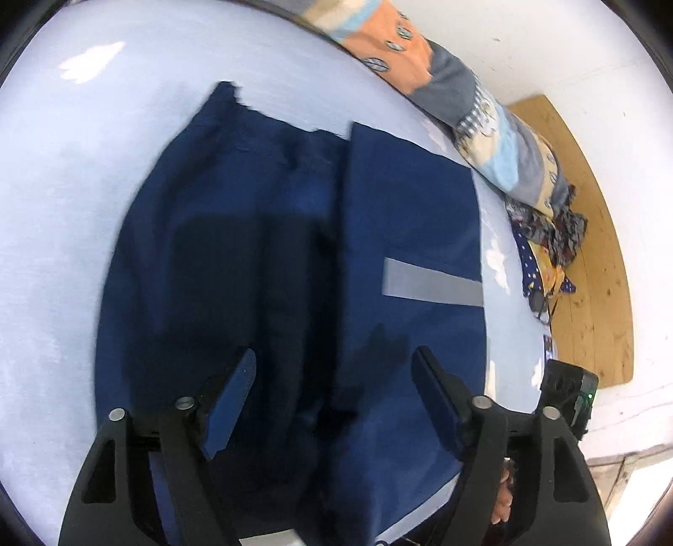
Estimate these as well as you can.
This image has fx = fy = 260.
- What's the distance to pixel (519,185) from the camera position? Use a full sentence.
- Pixel (519,185) sits 55.5 cm from the camera.
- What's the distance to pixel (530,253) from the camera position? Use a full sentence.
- Pixel (530,253) sits 59.4 cm from the camera.
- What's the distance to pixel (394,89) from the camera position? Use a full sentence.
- Pixel (394,89) sits 40.2 cm from the camera.
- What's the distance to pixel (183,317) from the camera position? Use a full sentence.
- Pixel (183,317) sits 12.0 cm from the camera.
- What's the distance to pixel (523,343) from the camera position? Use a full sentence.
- Pixel (523,343) sits 50.0 cm from the camera.
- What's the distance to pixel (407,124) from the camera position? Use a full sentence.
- Pixel (407,124) sits 38.4 cm from the camera.
